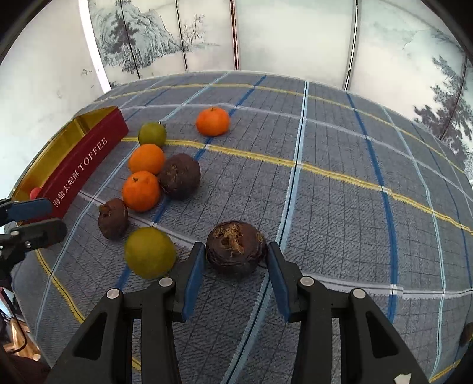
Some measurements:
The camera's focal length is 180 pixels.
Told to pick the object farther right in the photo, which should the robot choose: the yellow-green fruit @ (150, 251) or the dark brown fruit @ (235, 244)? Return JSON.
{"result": "the dark brown fruit"}
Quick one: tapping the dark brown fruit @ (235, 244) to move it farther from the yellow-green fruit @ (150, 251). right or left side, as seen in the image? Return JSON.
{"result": "left"}
